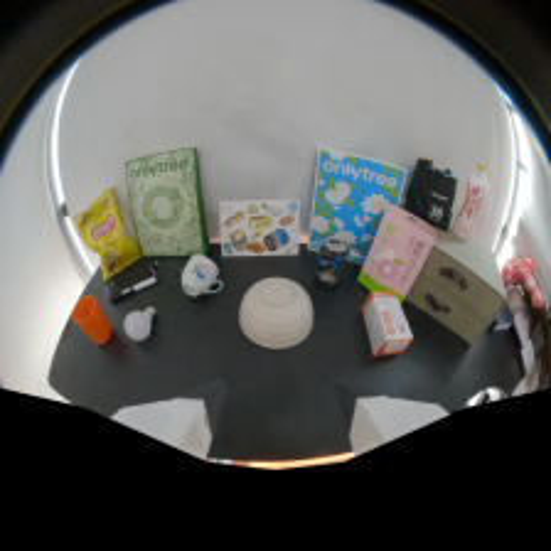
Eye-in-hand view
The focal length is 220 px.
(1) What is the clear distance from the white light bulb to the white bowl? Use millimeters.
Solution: 175
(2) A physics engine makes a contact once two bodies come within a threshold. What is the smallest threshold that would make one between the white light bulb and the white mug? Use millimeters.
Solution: 76
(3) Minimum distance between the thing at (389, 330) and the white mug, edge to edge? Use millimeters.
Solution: 292
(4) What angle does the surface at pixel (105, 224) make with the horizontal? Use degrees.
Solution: 63
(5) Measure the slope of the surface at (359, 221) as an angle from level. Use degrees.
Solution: 89
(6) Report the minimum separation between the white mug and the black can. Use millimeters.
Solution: 201
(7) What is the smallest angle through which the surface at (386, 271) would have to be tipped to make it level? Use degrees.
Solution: 79
